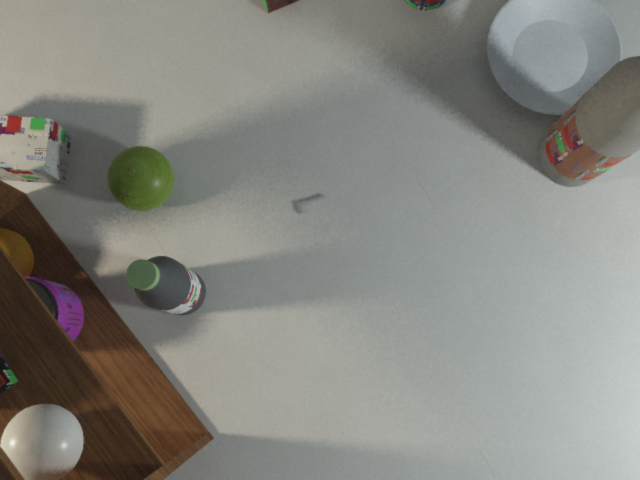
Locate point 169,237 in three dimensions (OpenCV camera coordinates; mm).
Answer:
(-197, -3, 997)

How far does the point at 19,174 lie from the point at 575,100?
2.386 feet

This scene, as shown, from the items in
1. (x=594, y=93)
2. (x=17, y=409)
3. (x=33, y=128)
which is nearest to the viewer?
(x=17, y=409)

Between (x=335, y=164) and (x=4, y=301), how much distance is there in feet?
1.529

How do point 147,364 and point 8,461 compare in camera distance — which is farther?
point 147,364

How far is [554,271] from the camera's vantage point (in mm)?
990

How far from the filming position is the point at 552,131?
95.0cm

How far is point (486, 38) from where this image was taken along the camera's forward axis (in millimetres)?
1037

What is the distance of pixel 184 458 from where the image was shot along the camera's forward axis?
0.761m

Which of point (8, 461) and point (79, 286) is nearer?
point (8, 461)

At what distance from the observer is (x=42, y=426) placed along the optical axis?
0.627 metres

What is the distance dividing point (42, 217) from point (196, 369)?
0.283 m

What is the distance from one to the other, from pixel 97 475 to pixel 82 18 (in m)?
0.640

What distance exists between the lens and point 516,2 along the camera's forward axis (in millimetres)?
1021

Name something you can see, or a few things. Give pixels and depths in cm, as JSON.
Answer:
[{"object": "plate", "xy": [552, 51], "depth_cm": 103.0}]

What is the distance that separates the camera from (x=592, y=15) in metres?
1.023

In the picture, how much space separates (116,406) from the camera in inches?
27.12

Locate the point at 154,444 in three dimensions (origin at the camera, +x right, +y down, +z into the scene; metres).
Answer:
(-0.206, 0.255, 0.950)
